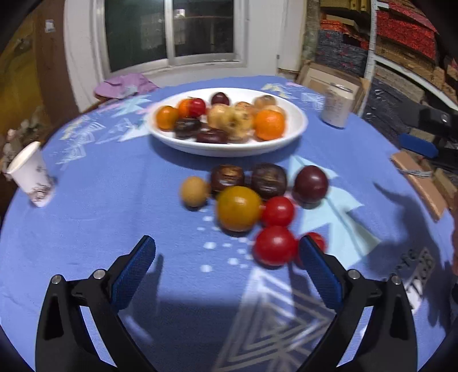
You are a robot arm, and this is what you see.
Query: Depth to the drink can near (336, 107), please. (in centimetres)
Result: 27.8 cm
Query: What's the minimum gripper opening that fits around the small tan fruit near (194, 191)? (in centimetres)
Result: 2.7 cm
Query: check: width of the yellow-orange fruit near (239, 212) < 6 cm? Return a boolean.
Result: True
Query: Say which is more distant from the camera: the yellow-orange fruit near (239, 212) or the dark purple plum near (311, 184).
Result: The dark purple plum
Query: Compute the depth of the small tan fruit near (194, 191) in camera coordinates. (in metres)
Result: 0.154 m
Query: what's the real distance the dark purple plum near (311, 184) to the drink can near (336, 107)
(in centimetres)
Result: 24.9 cm
